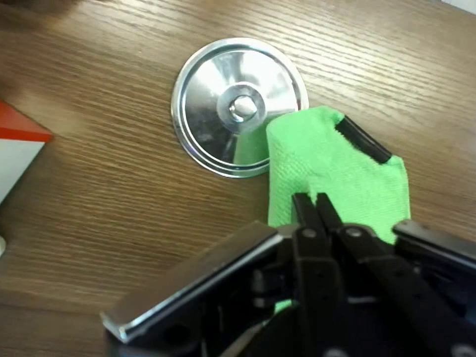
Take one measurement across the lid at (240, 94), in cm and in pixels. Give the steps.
True span ≈ 10.3 cm
Edges: (197, 162), (271, 46)
Apparent span = √((271 − 197)² + (162 − 46)²) = 138 px
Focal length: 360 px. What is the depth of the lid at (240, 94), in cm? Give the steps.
Depth = focal length × true span ÷ apparent span = 360 × 10.3 ÷ 138 = 26.9 cm
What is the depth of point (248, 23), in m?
0.270
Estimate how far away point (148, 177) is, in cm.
27.3
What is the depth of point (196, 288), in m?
0.096
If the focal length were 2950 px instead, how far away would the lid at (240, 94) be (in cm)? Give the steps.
Depth = focal length × true span ÷ apparent span = 2950 × 10.3 ÷ 138 = 220.2 cm
